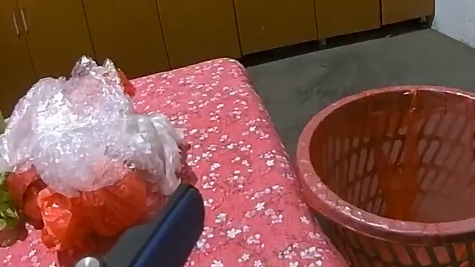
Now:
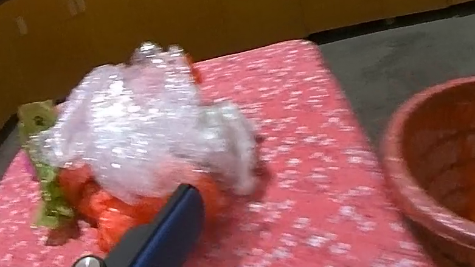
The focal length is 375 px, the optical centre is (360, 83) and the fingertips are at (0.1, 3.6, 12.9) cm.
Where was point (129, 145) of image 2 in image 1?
[68, 143]
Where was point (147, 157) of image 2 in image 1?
[84, 155]
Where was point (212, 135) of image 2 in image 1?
[141, 139]
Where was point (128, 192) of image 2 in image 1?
[67, 186]
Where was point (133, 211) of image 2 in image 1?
[71, 204]
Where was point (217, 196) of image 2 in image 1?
[146, 195]
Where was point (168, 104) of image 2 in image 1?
[103, 111]
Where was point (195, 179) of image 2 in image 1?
[126, 175]
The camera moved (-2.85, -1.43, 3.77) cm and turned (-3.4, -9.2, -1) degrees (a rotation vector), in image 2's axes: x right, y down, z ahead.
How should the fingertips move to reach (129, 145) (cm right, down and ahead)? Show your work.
In image 1: (68, 143)
Lens distortion: too large to triangulate
Depth by eye ≈ 23.8 cm
Right of the camera ≈ -17.2 cm
Down from the camera ≈ 4.6 cm
From the fingertips = (right, down, depth) - fingertips = (-17.2, 4.6, 23.8) - (0.1, 3.6, 12.9) = (-17.3, 1.0, 10.9) cm
Between the fingers? no
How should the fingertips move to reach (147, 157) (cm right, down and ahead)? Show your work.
In image 1: (84, 155)
Lens distortion: too large to triangulate
Depth by eye ≈ 23.4 cm
Right of the camera ≈ -15.3 cm
Down from the camera ≈ 5.3 cm
From the fingertips = (right, down, depth) - fingertips = (-15.3, 5.3, 23.4) - (0.1, 3.6, 12.9) = (-15.4, 1.7, 10.5) cm
Between the fingers? no
